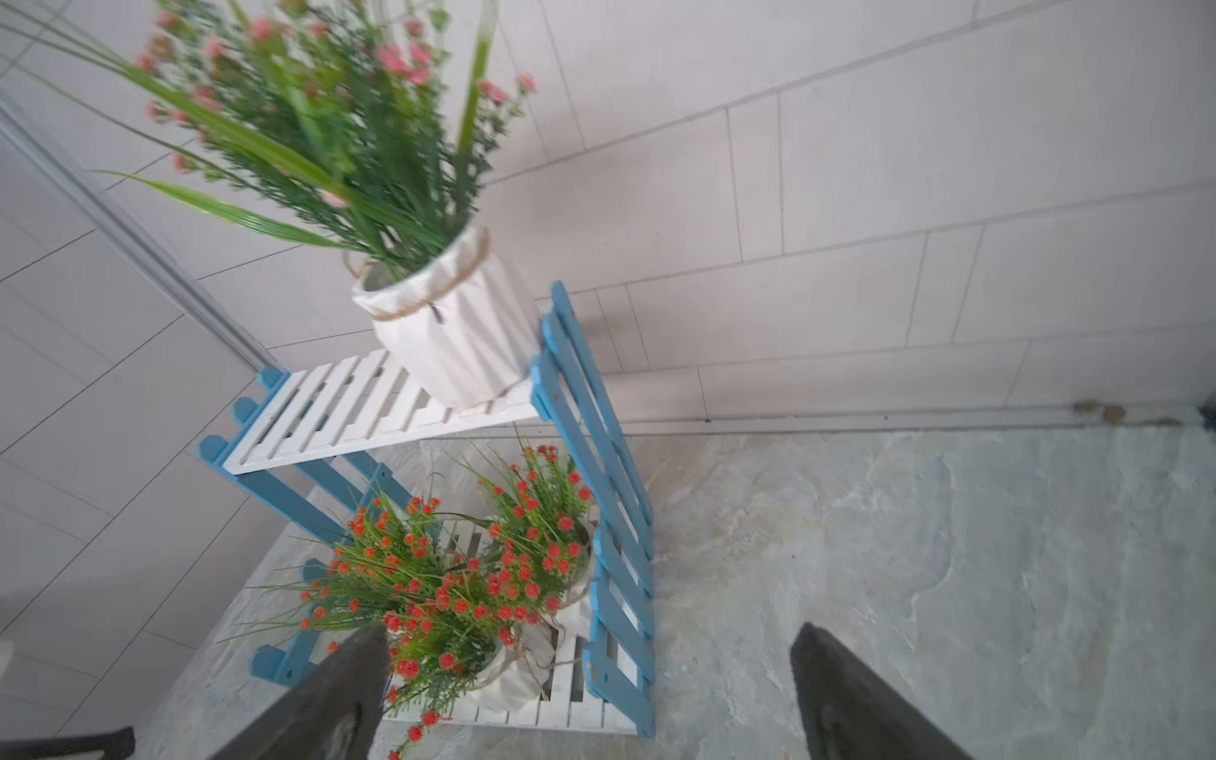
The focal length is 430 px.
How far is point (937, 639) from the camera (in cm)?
34.1
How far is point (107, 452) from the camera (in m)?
0.61
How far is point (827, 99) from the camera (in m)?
0.32
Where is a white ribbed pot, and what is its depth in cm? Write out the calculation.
Pixel: (458, 318)
Endpoints: (395, 358), (516, 272)
Apparent size = √((516 - 395)² + (358 - 272)²) = 148 px
Actual size ≈ 8.4 cm
Depth = focal length · actual size / apparent size = 430 · 8.4 / 148 = 24.4 cm
